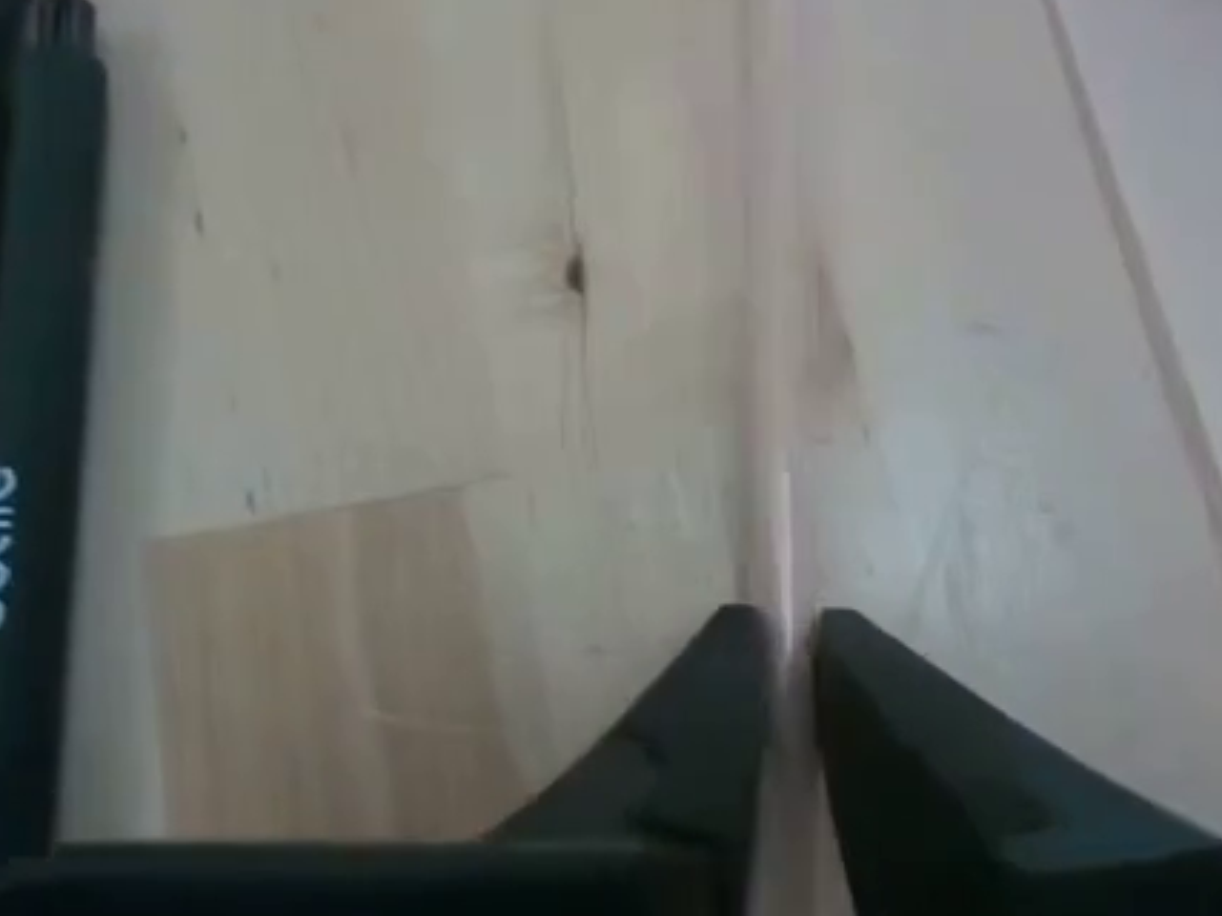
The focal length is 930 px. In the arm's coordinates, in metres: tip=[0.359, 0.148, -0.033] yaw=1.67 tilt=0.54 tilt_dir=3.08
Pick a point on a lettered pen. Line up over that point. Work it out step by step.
Lettered pen: at (12, 485)
Where the gripper would land: (788, 647)
Gap right in the picture ~ -0.082 m
Gap up in the picture ~ 0.015 m
Picture right, in the arm's axes = (cos(yaw), sin(yaw)) = (cos(1.67), sin(1.67)) = (-0.099, 0.995)
Picture up, in the arm's axes = (-sin(yaw), cos(yaw)) = (-0.995, -0.099)
Move = gap right * picture right + gap up * picture up = -0.082 * (-0.099, 0.995) + 0.015 * (-0.995, -0.099) = (-0.007, -0.083) m
New position = tip + move = (0.359, 0.148) + (-0.007, -0.083) = (0.352, 0.065) m
Distance to move = sqrt((-0.007)**2 + (-0.083)**2) = 0.083 m
Lined up before moving (within 0.02 m)? 0.083 >= 0.02, so no
